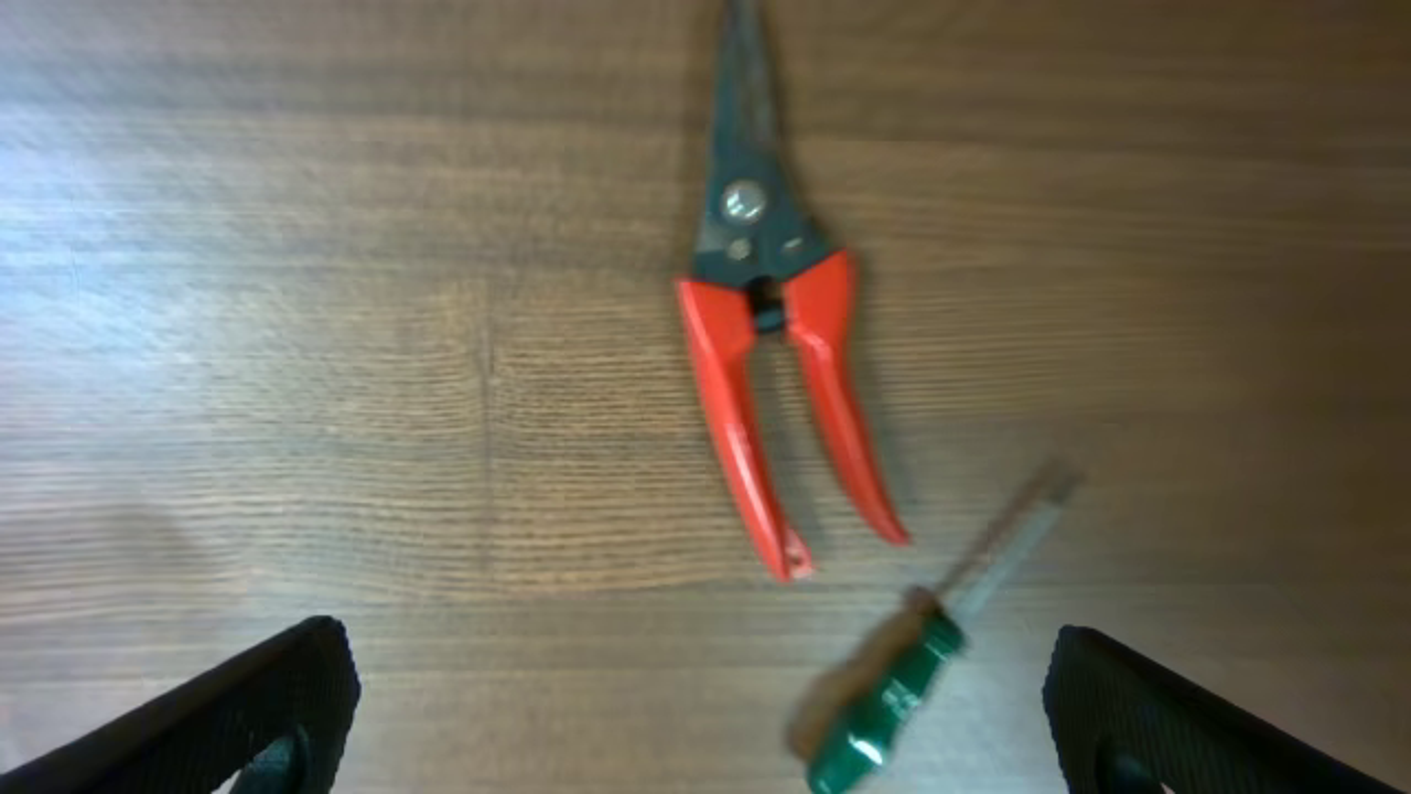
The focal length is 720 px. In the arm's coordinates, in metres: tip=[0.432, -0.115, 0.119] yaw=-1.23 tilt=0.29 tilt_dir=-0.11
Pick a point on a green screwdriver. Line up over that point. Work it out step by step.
Green screwdriver: at (918, 660)
Going straight down, the gripper lands at: (647, 437)
Error right in the image ~ 0.088 m
Error up in the image ~ -0.076 m
Image right, in the arm's axes = (cos(yaw), sin(yaw)) = (cos(-1.23), sin(-1.23)) = (0.334, -0.942)
Image up, in the arm's axes = (-sin(yaw), cos(yaw)) = (0.942, 0.334)
Move = error right * image right + error up * image up = 0.088 * (0.334, -0.942) + (-0.076) * (0.942, 0.334) = (-0.042, -0.108) m
Goal = tip + move = (0.432, -0.115) + (-0.042, -0.108) = (0.390, -0.223) m
Length of the move = sqrt((-0.042)**2 + (-0.108)**2) = 0.116 m
Lined up before moving (within 0.02 m)? 0.116 >= 0.02, so no
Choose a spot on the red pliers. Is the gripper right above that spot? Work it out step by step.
Red pliers: at (823, 325)
Going straight down, the gripper lands at: (647, 437)
Error right in the image ~ 0.050 m
Error up in the image ~ 0.035 m
Image right, in the arm's axes = (cos(yaw), sin(yaw)) = (cos(-1.23), sin(-1.23)) = (0.334, -0.942)
Image up, in the arm's axes = (-sin(yaw), cos(yaw)) = (0.942, 0.334)
Move = error right * image right + error up * image up = 0.050 * (0.334, -0.942) + 0.035 * (0.942, 0.334) = (0.050, -0.035) m
Goal = tip + move = (0.432, -0.115) + (0.050, -0.035) = (0.482, -0.150) m
Length of the move = sqrt(0.050**2 + (-0.035)**2) = 0.061 m
Lined up (within 0.02 m)? 0.061 >= 0.02, so no
